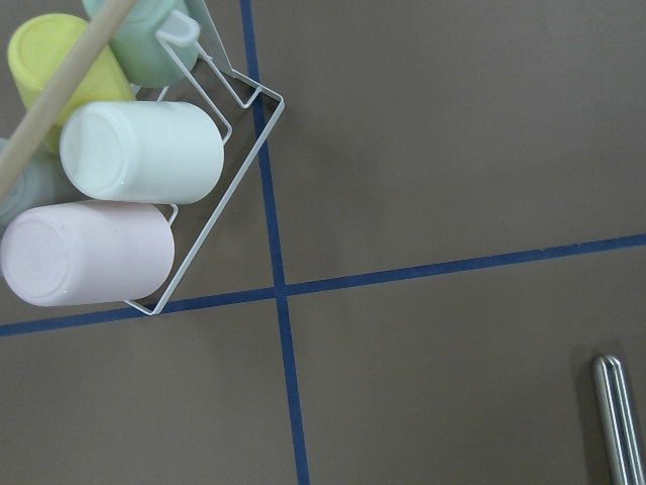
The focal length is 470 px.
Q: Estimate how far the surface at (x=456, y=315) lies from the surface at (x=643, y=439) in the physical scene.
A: About 7.4 inches.
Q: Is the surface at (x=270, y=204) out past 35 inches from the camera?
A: No
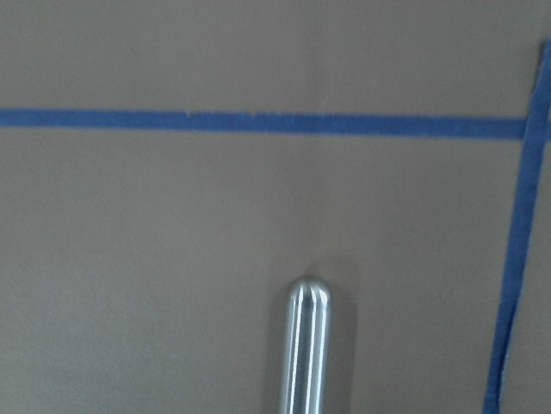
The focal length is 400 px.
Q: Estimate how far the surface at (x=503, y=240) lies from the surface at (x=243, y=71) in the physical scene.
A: About 6.0 inches.
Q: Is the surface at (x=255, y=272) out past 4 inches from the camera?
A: Yes
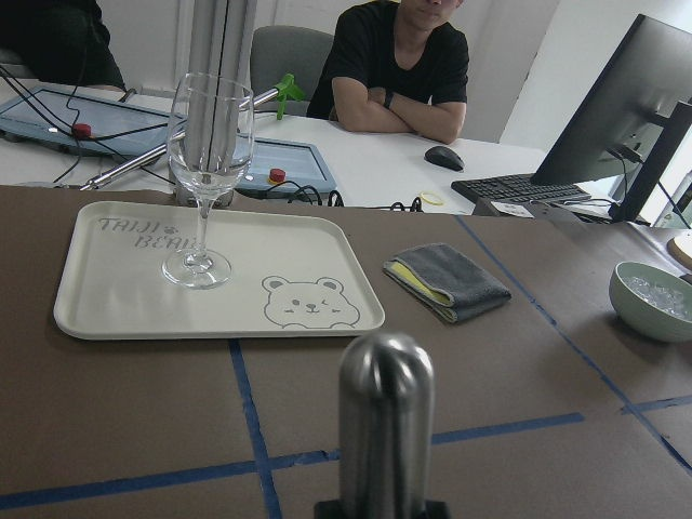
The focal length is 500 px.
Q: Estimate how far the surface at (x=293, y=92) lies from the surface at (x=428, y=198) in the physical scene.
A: About 18.9 inches.
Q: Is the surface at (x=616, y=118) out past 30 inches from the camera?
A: Yes
